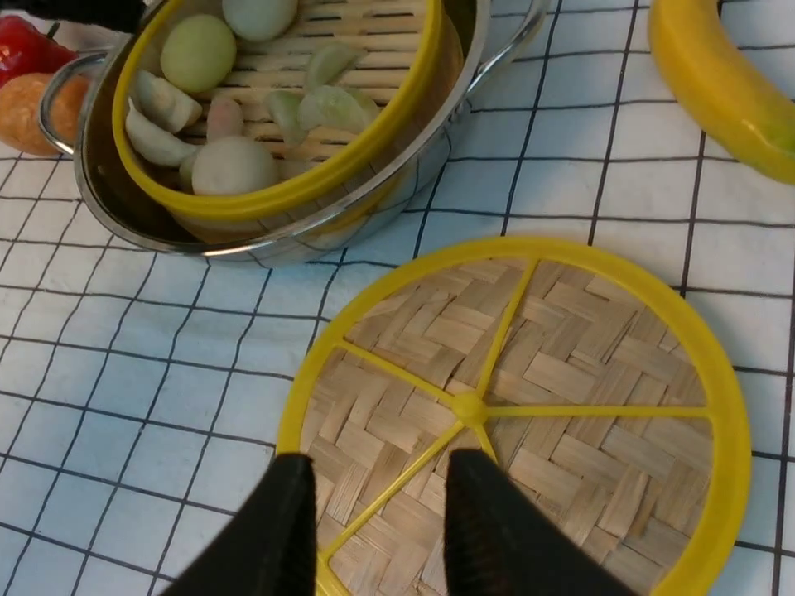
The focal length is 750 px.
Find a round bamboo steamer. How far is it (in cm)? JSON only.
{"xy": [522, 353], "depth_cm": 36.1}
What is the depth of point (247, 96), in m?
0.502
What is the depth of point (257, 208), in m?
0.422
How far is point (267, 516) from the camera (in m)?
0.094
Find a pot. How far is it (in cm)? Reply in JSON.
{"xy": [124, 209], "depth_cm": 46.6}
